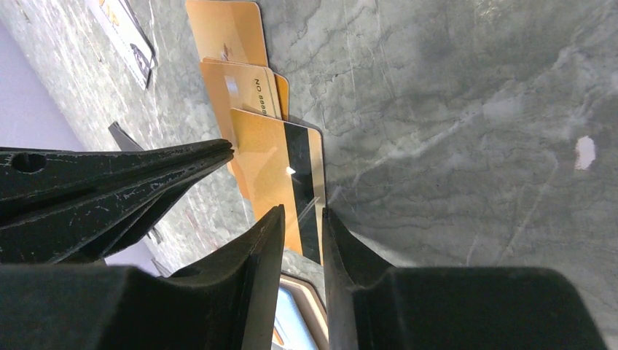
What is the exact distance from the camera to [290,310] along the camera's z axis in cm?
22.1

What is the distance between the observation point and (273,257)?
111 mm

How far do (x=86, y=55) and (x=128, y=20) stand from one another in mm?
159

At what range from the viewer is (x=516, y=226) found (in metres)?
0.09

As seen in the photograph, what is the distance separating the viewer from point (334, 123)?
0.393 ft

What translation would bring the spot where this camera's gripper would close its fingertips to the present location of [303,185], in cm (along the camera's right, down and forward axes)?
(0.0, -1.3, 0.2)

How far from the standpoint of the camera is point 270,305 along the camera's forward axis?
0.10 meters

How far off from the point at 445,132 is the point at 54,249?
0.14m

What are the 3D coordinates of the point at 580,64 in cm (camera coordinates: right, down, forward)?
(5.4, -2.2, 6.3)

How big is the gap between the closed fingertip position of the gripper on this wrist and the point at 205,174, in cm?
5.7

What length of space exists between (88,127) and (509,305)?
634 mm

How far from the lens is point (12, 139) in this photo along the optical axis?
633 mm

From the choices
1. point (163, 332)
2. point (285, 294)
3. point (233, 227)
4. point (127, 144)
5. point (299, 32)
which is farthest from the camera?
point (127, 144)

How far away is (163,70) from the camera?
0.20 metres

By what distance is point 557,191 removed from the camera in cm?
7.7

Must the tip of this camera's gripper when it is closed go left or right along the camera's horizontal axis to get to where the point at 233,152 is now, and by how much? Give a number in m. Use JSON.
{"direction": "left", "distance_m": 0.038}

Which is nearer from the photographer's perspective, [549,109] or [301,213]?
[549,109]

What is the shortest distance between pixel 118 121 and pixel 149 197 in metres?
0.27

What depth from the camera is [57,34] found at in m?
0.35

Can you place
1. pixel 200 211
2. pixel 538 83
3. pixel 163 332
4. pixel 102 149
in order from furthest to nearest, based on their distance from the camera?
1. pixel 102 149
2. pixel 200 211
3. pixel 538 83
4. pixel 163 332

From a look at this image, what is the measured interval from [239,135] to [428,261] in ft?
0.36

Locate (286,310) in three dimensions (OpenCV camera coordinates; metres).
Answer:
(-0.020, 0.100, 0.230)

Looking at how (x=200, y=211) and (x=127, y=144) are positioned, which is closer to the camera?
(x=200, y=211)

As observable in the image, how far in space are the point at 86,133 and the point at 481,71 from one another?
662 millimetres

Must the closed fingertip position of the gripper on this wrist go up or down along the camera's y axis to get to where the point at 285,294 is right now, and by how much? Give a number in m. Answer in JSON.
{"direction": "down", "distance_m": 0.064}

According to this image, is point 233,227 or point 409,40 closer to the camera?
point 409,40

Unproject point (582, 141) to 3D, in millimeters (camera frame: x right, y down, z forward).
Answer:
(59, -7, 69)
